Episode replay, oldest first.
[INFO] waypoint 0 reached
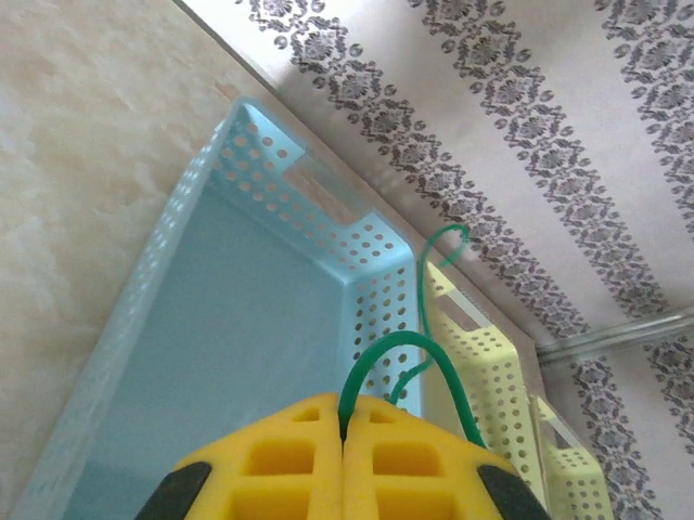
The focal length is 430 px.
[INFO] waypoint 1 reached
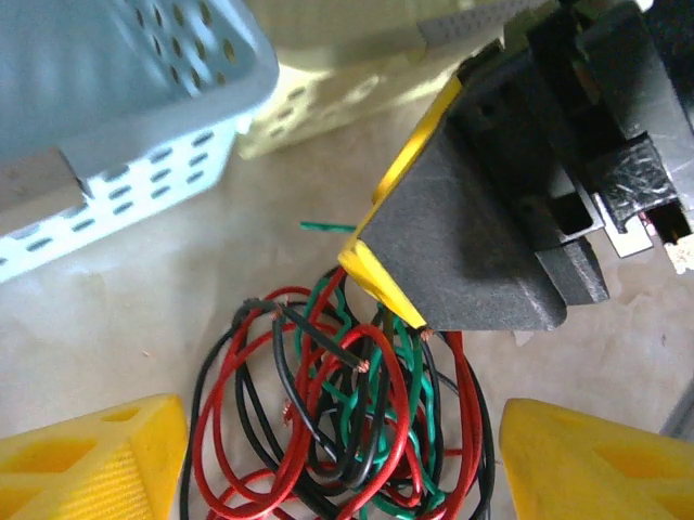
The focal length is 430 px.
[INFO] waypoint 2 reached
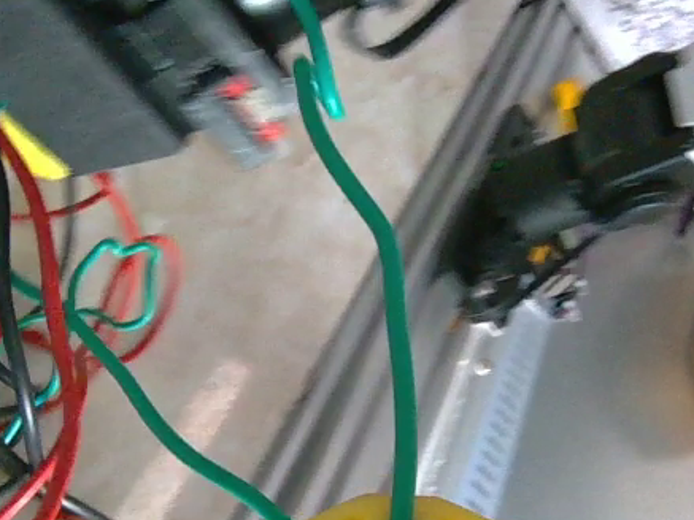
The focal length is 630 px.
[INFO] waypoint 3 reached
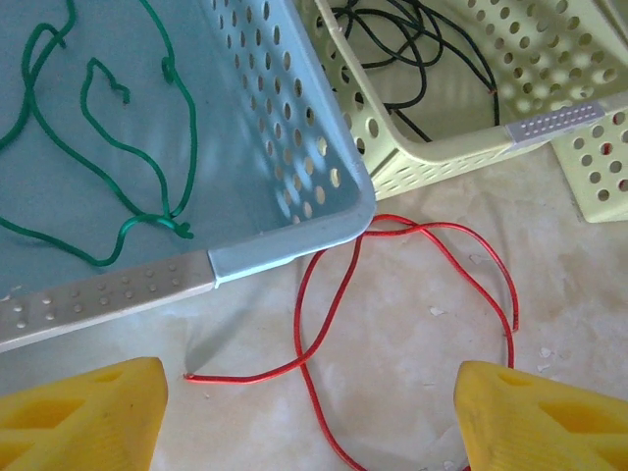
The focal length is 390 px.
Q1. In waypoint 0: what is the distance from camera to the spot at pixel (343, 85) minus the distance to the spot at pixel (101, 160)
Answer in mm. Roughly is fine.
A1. 204 millimetres

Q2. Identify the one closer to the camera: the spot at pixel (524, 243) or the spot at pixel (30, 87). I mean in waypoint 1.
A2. the spot at pixel (524, 243)

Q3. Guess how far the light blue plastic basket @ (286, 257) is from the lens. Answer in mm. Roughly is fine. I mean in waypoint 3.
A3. 123 millimetres

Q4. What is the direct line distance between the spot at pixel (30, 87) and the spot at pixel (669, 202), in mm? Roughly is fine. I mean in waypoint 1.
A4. 225 millimetres

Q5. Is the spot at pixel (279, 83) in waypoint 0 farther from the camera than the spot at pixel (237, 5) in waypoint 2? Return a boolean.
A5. true

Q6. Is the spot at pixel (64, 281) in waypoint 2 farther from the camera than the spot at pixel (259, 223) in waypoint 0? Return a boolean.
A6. false

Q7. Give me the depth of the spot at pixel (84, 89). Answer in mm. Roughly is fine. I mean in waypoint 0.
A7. 297 millimetres

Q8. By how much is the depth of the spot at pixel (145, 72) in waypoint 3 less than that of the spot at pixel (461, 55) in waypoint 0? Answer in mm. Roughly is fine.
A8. 232 millimetres

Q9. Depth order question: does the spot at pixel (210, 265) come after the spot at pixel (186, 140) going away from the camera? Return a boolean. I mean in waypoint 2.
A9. true

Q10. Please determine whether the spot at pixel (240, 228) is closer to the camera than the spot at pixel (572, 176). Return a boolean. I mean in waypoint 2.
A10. true

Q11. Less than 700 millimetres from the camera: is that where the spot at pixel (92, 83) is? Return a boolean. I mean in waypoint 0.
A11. true

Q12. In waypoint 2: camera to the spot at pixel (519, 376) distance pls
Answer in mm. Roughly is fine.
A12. 421 millimetres

